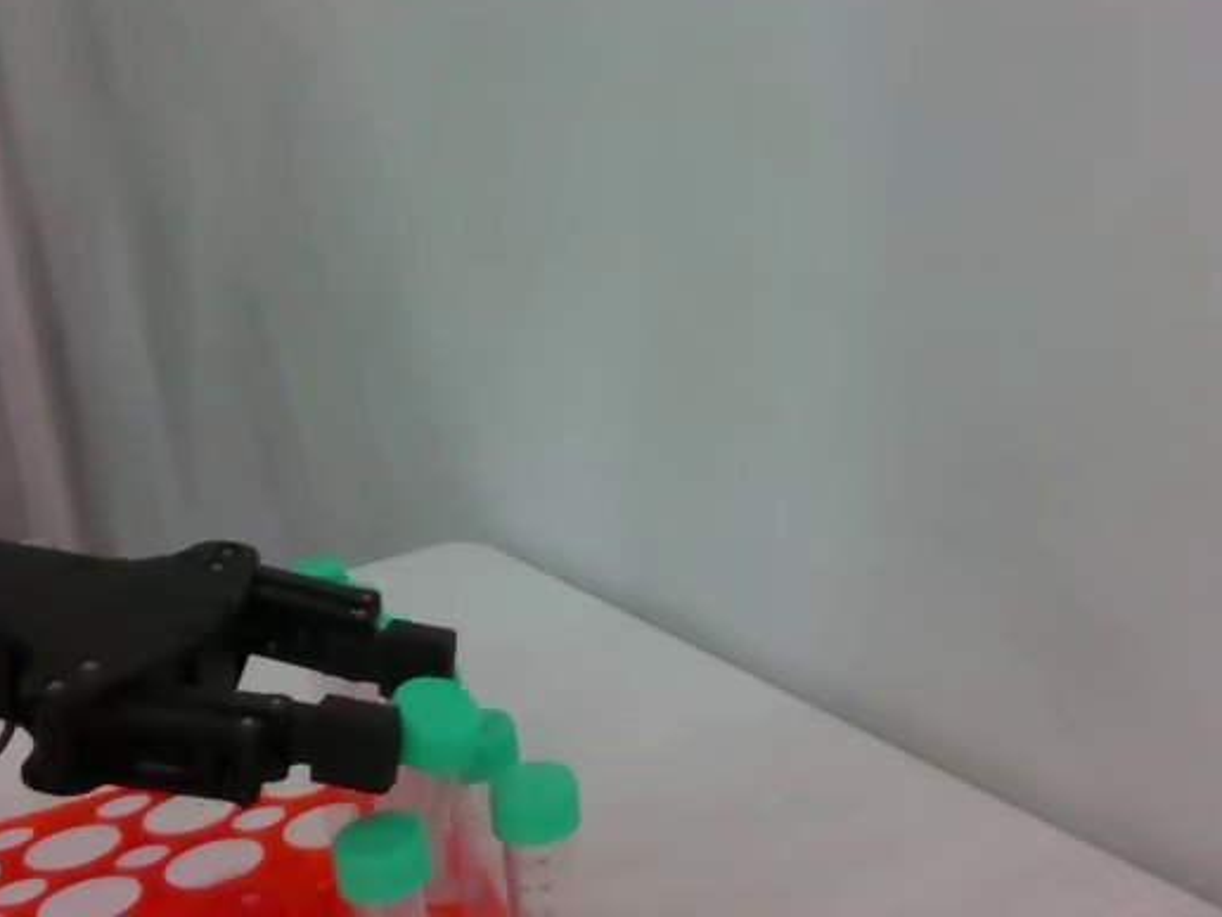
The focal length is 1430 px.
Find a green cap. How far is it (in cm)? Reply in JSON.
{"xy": [538, 811], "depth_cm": 32.6}
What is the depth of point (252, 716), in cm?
30.4
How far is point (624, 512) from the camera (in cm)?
71.8
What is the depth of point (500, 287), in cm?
77.2
